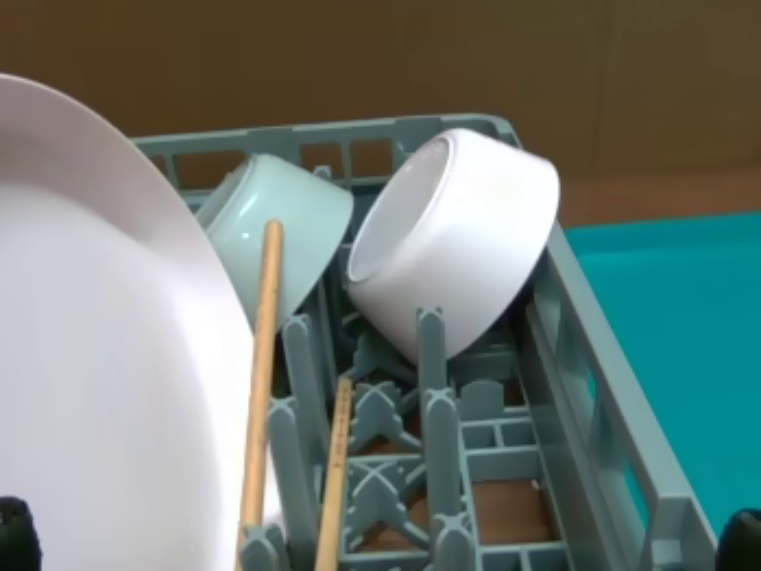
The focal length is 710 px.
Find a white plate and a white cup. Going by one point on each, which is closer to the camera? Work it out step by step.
White plate: pixel (14, 349), depth ≈ 18.9 cm
White cup: pixel (458, 223), depth ≈ 29.2 cm
Compare the depths: 18.9 < 29.2
Closer to the camera: white plate
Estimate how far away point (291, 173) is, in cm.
32.7
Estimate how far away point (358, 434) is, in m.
0.320
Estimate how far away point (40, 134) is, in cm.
21.1
